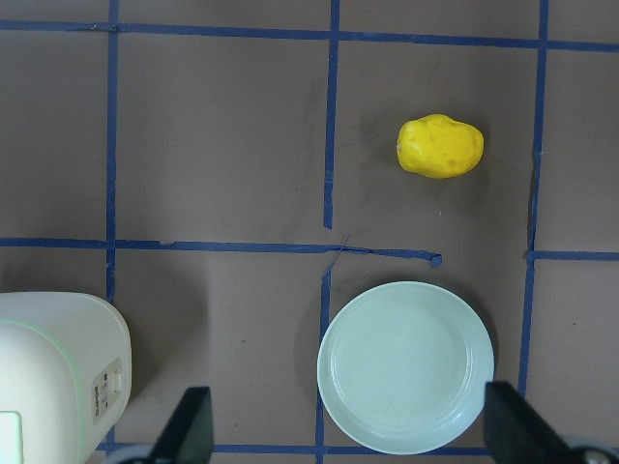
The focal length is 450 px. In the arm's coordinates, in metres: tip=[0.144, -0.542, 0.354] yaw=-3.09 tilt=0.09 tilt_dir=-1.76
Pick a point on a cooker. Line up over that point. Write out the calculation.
Cooker: at (54, 378)
Spot straight below the gripper: (317, 280)
Gap right in the picture ~ -0.210 m
Gap up in the picture ~ -0.052 m
Picture right, in the arm's axes = (cos(yaw), sin(yaw)) = (cos(-3.09), sin(-3.09)) = (-0.999, -0.052)
Picture up, in the arm's axes = (-sin(yaw), cos(yaw)) = (0.052, -0.999)
Move = gap right * picture right + gap up * picture up = -0.210 * (-0.999, -0.052) + (-0.052) * (0.052, -0.999) = (0.207, 0.063) m
Goal = tip + move = (0.144, -0.542) + (0.207, 0.063) = (0.351, -0.479) m
Length of the move = sqrt(0.207**2 + 0.063**2) = 0.216 m
Lined up before the move (within 0.02 m)? 0.216 >= 0.02, so no
